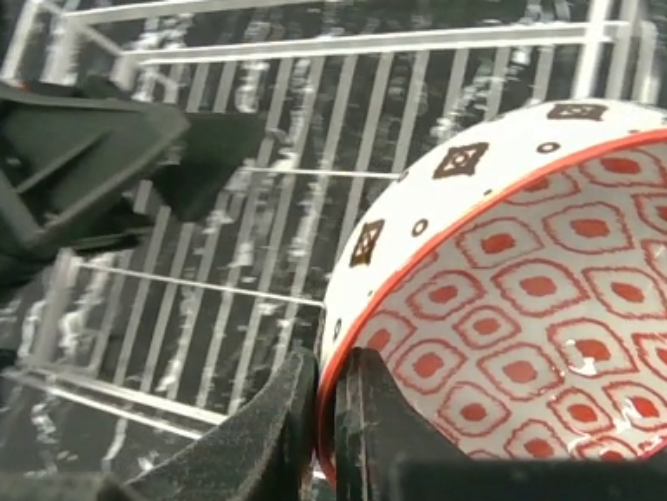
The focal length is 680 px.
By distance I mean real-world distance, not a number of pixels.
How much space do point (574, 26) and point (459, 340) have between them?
30.1cm

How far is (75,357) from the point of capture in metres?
0.59

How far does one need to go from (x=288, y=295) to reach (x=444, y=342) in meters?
0.31

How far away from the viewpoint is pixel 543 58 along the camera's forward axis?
43.7 centimetres

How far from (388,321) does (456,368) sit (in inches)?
1.00

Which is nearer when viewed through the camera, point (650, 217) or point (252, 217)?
point (650, 217)

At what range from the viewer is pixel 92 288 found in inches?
23.47

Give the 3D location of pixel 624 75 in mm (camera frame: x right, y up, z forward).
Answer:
(174, 105, 403)

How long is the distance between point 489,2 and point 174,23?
0.30m

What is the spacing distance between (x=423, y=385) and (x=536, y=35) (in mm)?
331

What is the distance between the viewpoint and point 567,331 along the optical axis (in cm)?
18.9

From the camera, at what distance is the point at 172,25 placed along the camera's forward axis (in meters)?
0.63

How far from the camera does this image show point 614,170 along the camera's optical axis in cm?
16.5

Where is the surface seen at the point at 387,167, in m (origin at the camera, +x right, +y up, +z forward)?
(0.038, 0.057, 0.476)

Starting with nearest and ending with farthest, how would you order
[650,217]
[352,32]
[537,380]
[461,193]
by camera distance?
[461,193]
[650,217]
[537,380]
[352,32]

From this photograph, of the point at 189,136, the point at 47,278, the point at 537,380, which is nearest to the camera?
the point at 537,380

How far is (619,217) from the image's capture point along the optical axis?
17.4cm

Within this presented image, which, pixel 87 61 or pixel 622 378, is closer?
pixel 622 378

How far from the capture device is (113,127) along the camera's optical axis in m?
0.29

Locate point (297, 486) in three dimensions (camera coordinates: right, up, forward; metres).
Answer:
(-0.006, -0.040, 0.114)

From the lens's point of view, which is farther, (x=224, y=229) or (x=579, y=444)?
(x=224, y=229)

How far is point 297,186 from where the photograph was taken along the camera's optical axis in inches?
20.14
